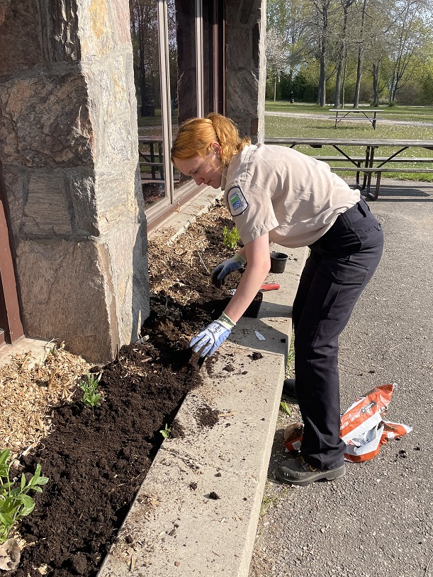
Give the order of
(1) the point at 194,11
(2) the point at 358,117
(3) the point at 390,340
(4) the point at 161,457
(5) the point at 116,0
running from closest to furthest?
(4) the point at 161,457 < (5) the point at 116,0 < (3) the point at 390,340 < (1) the point at 194,11 < (2) the point at 358,117

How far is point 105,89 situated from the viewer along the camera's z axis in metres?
2.47

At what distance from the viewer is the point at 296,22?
37.0 m

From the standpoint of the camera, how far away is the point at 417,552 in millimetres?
2237

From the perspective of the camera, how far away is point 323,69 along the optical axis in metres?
36.0

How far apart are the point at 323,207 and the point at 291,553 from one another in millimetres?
1473

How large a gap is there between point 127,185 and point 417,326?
2607 mm

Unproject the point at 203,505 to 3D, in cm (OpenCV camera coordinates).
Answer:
(-5, 77, 197)

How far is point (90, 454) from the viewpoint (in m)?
2.20

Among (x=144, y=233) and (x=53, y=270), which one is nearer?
(x=53, y=270)

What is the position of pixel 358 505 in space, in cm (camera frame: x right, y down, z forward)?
(64, 98, 247)

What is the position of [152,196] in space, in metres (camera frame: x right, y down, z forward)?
(-0.56, -0.80, 4.90)

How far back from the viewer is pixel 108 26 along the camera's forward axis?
8.14 ft

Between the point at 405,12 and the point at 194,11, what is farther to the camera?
the point at 405,12

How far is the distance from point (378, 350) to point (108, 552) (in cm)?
261

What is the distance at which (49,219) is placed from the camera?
253 centimetres

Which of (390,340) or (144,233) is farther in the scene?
(390,340)

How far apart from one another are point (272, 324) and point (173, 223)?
1934mm

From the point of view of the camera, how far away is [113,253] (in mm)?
2648

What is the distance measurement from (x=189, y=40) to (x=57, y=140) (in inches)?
153

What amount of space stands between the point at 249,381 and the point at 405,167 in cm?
1050

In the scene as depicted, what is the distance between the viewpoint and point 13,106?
2378mm

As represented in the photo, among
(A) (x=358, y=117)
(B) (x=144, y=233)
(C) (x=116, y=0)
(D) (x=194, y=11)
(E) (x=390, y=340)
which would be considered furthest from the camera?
(A) (x=358, y=117)
